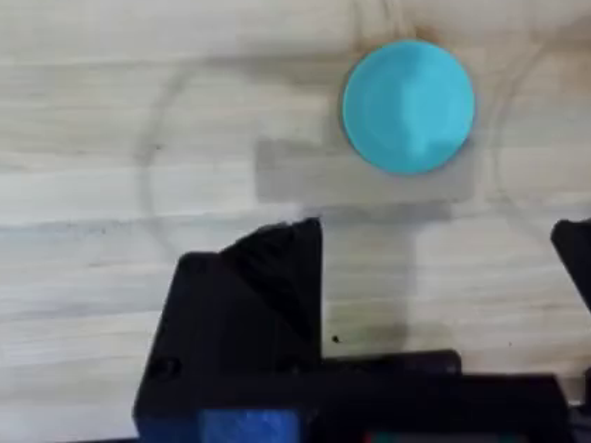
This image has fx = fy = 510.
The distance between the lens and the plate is 17.7 in.
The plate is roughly 4.6 in across.
